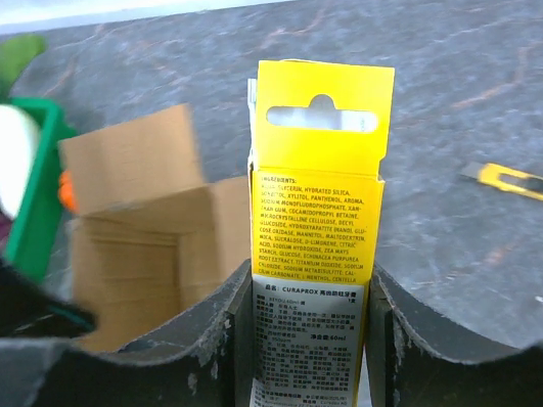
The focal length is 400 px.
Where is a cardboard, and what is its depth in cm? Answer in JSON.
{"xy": [159, 234], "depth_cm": 36.3}
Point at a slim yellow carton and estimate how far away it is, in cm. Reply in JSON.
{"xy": [320, 115], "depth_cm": 10.7}
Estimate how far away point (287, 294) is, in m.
0.117
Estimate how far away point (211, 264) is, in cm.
39.8
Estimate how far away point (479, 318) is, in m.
0.383
